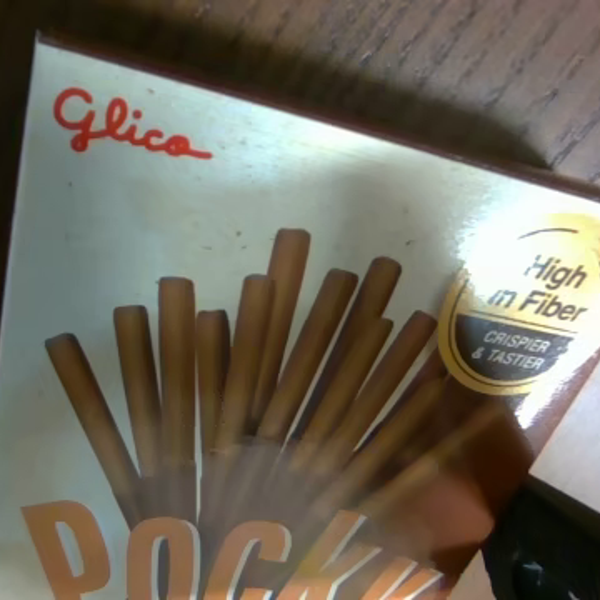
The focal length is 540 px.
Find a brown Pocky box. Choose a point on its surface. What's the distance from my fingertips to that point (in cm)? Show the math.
Where the fingertips would meet: pixel (223, 492), depth: about 9.5 cm
Brown Pocky box: pixel (315, 305), depth: about 7.0 cm
Ahead = object depth - fingertip depth = 7.0 - 9.5 = -2.5 cm
Right of the fingertips: about 1.2 cm
Down from the fingertips: about -3.3 cm
Distance = sqrt(ahead^2 + right^2 + down^2) = sqrt((-2.5)^2 + 1.2^2 + (-3.3)^2) = 4.3 cm
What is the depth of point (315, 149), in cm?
6.3
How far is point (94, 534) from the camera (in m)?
0.080
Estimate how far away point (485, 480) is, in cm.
8.1
